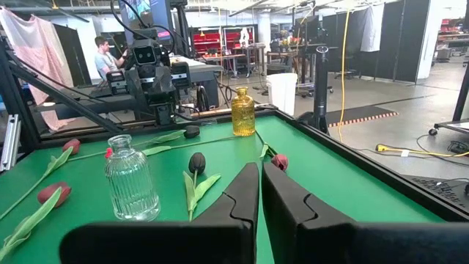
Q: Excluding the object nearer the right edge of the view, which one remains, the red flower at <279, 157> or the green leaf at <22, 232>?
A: The green leaf
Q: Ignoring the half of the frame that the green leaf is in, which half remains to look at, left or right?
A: Right
